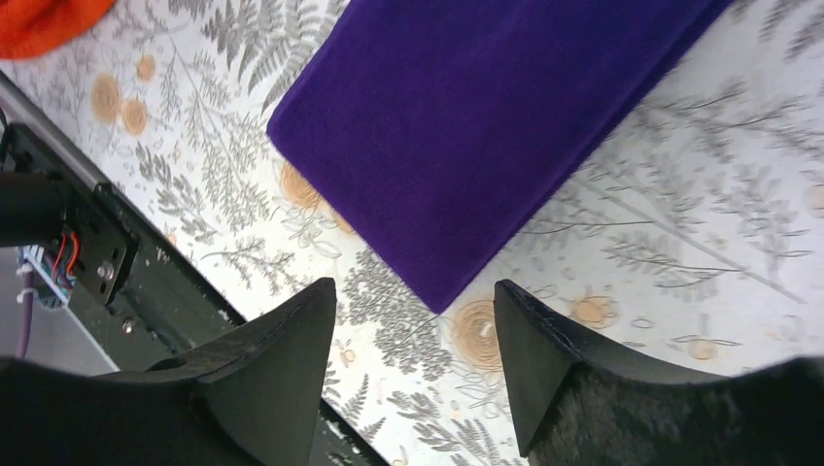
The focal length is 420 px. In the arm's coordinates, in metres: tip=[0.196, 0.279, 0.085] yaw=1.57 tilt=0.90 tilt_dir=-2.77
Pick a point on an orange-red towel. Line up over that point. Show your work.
Orange-red towel: at (41, 23)
Where the gripper would land: (476, 262)
Gap right in the image ≈ -0.389 m
Gap up in the image ≈ 0.189 m
Image right, in the arm's axes = (cos(yaw), sin(yaw)) = (cos(1.57), sin(1.57)) = (0.001, 1.000)
Image up, in the arm's axes = (-sin(yaw), cos(yaw)) = (-1.000, 0.001)
Move = gap right × image right + gap up × image up = -0.389 × (0.001, 1.000) + 0.189 × (-1.000, 0.001) = (-0.189, -0.389) m
Target = tip + move = (0.196, 0.279) + (-0.189, -0.389) = (0.007, -0.110) m
Distance to move = √((-0.189)² + (-0.389)²) = 0.432 m
Already lined up (within 0.02 m)? 0.432 ≥ 0.02, so no
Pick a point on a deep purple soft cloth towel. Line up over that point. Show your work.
Deep purple soft cloth towel: at (456, 99)
Where the gripper would land: (476, 262)
Gap right in the image ≈ -0.009 m
Gap up in the image ≈ 0.084 m
Image right, in the arm's axes = (cos(yaw), sin(yaw)) = (cos(1.57), sin(1.57)) = (0.001, 1.000)
Image up, in the arm's axes = (-sin(yaw), cos(yaw)) = (-1.000, 0.001)
Move = gap right × image right + gap up × image up = -0.009 × (0.001, 1.000) + 0.084 × (-1.000, 0.001) = (-0.084, -0.009) m
Target = tip + move = (0.196, 0.279) + (-0.084, -0.009) = (0.112, 0.270) m
Distance to move = √((-0.084)² + (-0.009)²) = 0.084 m
Already lined up (within 0.02 m)? 0.084 ≥ 0.02, so no
